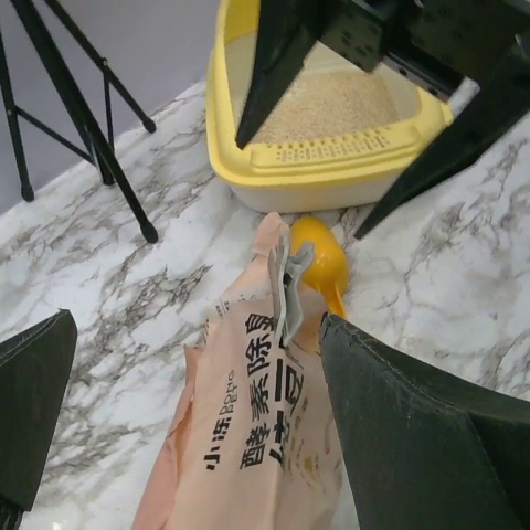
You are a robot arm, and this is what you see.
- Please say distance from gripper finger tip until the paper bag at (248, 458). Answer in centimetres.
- The straight-line distance between the gripper tips and the paper bag at (248, 458) is 11.1 cm.
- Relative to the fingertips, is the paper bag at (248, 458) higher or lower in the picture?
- In the picture, the paper bag at (248, 458) appears lower than the fingertips.
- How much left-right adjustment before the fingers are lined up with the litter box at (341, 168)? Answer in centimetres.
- I need to move sideways to line up with the litter box at (341, 168), and the move is 14.3 cm to the right.
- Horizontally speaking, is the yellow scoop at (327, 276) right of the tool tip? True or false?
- true
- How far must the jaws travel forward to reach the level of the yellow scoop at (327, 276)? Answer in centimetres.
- The fingertips would come level with the yellow scoop at (327, 276) after a forward move of 19.9 cm.
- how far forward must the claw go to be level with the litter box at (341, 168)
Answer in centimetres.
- Projected onto the approach axis, the distance from the fingertips to the litter box at (341, 168) comes to 29.6 cm.
